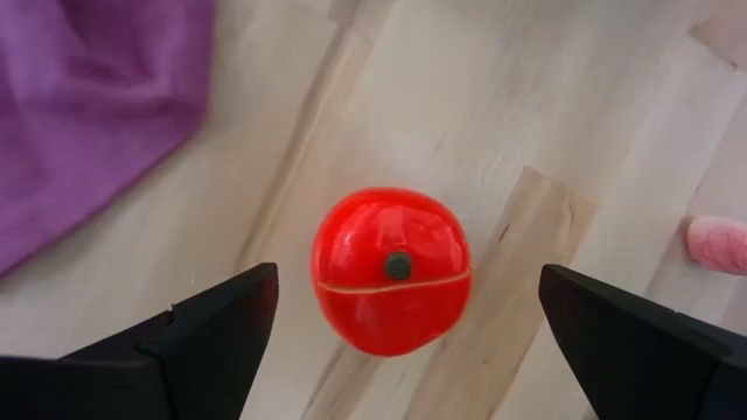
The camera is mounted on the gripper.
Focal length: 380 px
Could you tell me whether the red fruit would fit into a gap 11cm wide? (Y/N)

Y

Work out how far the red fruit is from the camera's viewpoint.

Roughly 11.6cm

